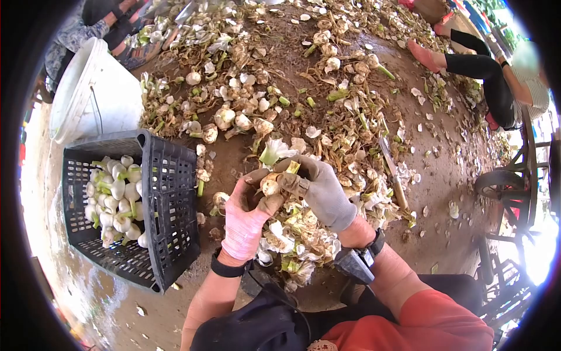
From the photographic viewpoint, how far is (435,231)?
553 millimetres

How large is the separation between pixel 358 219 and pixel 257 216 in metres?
0.146

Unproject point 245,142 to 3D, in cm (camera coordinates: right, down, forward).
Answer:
(-12.0, -8.0, 46.3)

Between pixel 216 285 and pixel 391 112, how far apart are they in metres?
0.679

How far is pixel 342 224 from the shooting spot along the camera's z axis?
0.241 meters

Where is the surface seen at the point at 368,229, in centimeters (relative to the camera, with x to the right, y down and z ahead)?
(12.0, 8.7, 25.0)

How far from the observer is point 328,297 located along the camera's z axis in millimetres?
475

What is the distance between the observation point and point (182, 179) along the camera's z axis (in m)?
0.373

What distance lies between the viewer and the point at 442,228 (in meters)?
0.555

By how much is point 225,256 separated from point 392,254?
27.1 centimetres

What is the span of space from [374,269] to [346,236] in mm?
83

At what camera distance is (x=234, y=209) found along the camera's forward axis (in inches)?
9.86

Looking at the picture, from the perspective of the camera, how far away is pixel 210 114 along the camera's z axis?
453 mm

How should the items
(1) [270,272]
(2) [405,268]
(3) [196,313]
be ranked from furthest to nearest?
(1) [270,272], (2) [405,268], (3) [196,313]

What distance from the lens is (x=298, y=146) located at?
466mm

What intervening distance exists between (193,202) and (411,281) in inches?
20.68

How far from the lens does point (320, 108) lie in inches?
19.37

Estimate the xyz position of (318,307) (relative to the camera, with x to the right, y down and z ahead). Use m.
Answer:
(0.094, 0.448, 0.470)

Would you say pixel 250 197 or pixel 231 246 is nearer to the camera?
pixel 231 246

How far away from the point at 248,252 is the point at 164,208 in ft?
0.636

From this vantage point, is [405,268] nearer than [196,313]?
No

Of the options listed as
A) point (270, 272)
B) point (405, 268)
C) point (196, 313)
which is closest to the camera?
point (196, 313)

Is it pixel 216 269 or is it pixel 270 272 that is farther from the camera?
pixel 270 272
